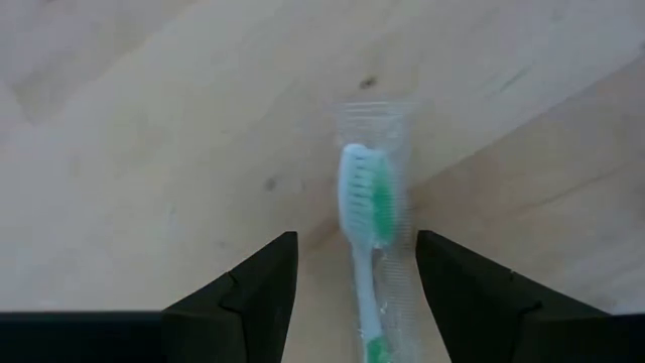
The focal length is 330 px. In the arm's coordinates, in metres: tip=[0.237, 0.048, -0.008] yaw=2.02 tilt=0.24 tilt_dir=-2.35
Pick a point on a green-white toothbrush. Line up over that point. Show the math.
Green-white toothbrush: pixel (366, 180)
Spot straight below the gripper: (355, 235)
Offset right in the picture ≈ 0.003 m
Offset up in the picture ≈ 0.020 m
Picture right, in the arm's axes = (cos(yaw), sin(yaw)) = (cos(2.02), sin(2.02)) = (-0.434, 0.901)
Picture up, in the arm's axes = (-sin(yaw), cos(yaw)) = (-0.901, -0.434)
Move = offset right * picture right + offset up * picture up = 0.003 * (-0.434, 0.901) + 0.020 * (-0.901, -0.434) = (-0.019, -0.006) m
New position = tip + move = (0.237, 0.048) + (-0.019, -0.006) = (0.218, 0.042) m
Distance to move = sqrt((-0.019)^2 + (-0.006)^2) = 0.01992 m
Already lined up (within 0.02 m)? 0.01992 < 0.02, so yes
